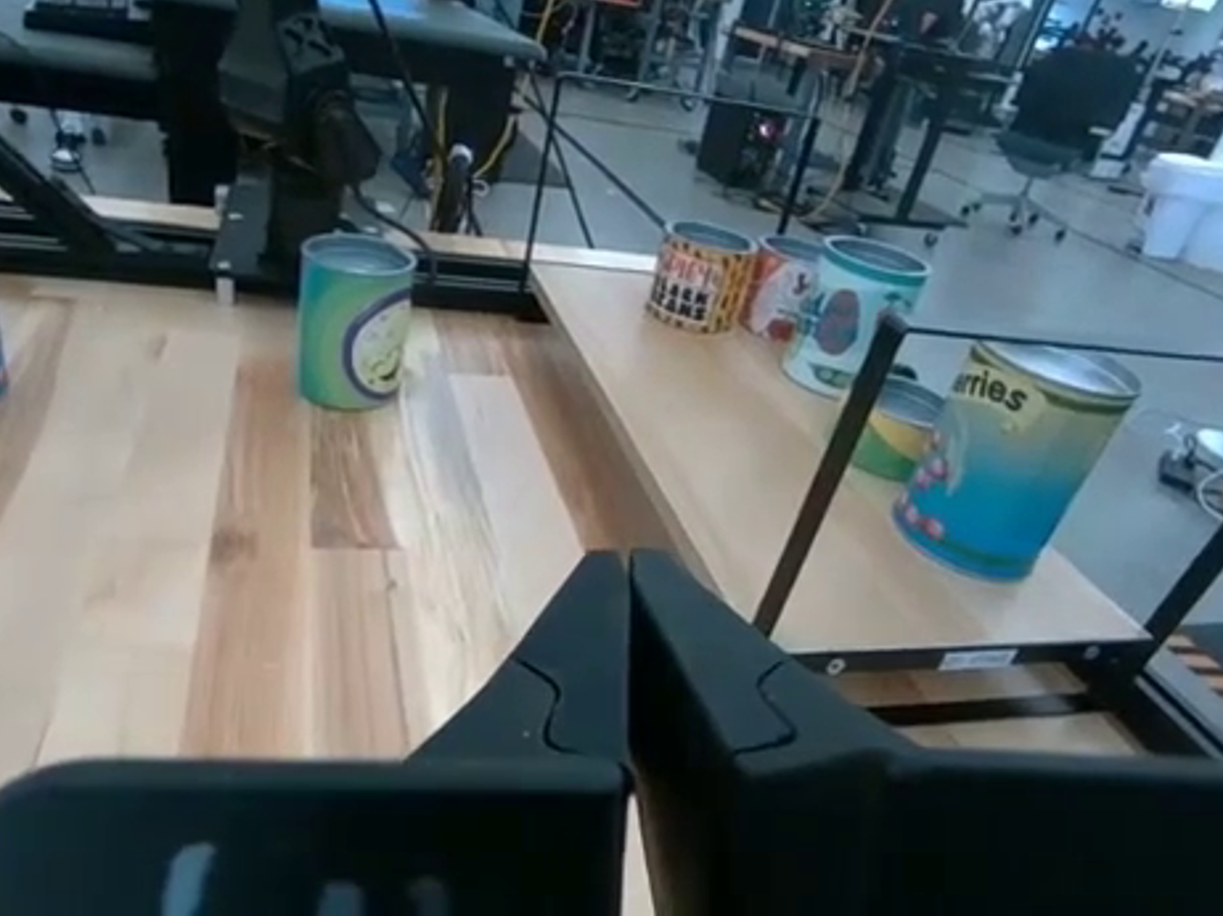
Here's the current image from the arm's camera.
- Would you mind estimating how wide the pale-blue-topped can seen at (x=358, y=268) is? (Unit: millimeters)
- about 60 millimeters
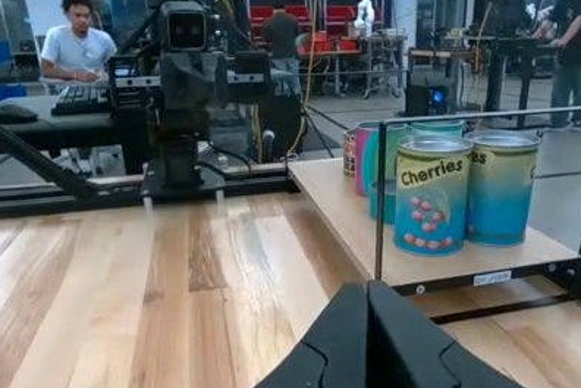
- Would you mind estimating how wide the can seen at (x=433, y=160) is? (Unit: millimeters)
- about 63 millimeters
